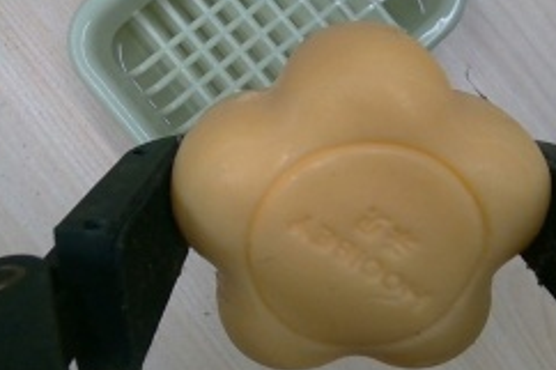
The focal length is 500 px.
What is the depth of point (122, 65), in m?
0.173
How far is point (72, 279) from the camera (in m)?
0.066
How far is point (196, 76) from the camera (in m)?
0.181
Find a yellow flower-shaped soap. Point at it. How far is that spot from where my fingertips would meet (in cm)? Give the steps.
Where the fingertips would meet: pixel (346, 169), depth: about 11.2 cm
Yellow flower-shaped soap: pixel (359, 180), depth: about 7.0 cm
Forward = object depth - fingertip depth = 7.0 - 11.2 = -4.2 cm
Right of the fingertips: about -0.2 cm
Down from the fingertips: about -0.1 cm
Total distance = sqrt(forward^2 + right^2 + down^2) = sqrt((-4.2)^2 + (-0.2)^2 + (-0.1)^2) = 4.2 cm
